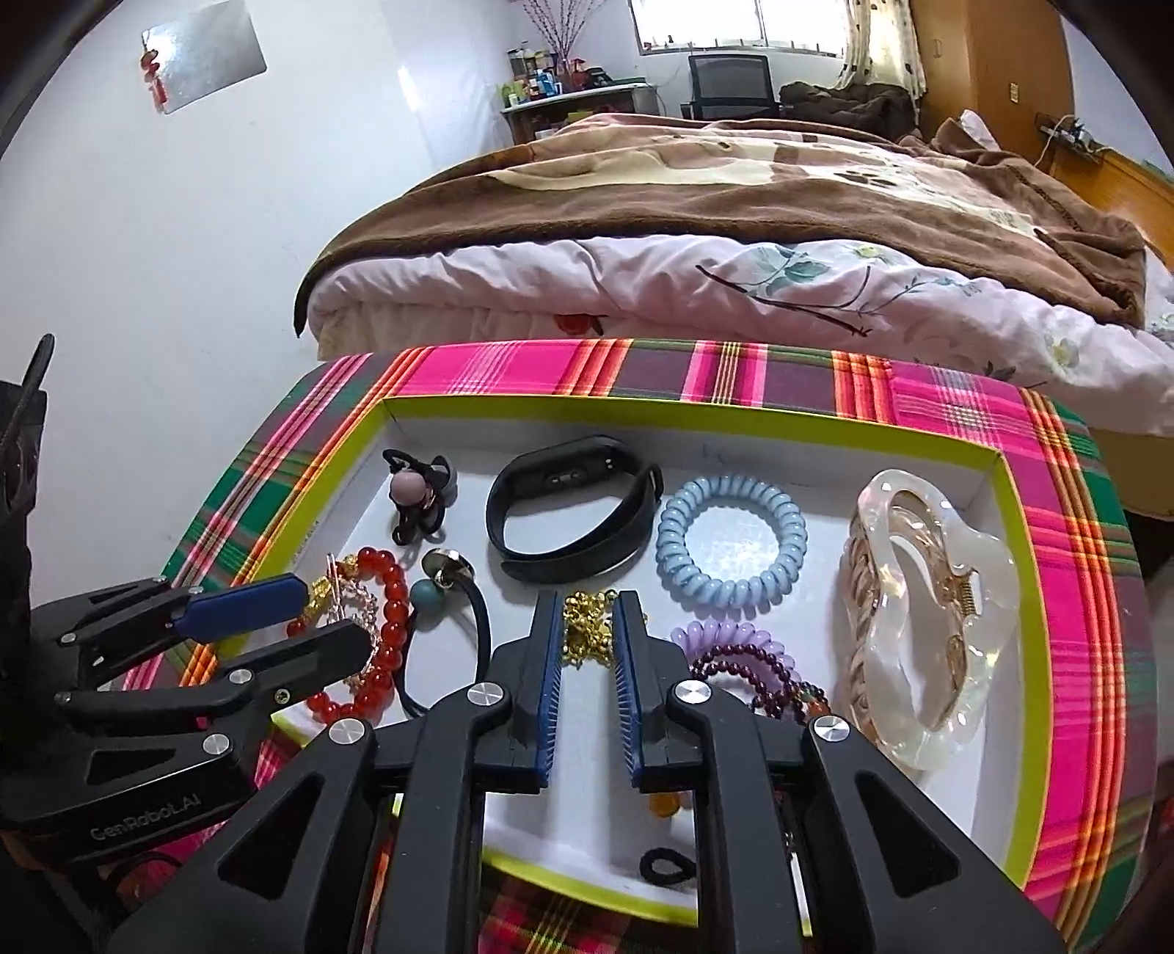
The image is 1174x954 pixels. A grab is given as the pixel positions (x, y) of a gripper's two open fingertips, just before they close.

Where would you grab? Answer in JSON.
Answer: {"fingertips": [[384, 508], [475, 492]]}

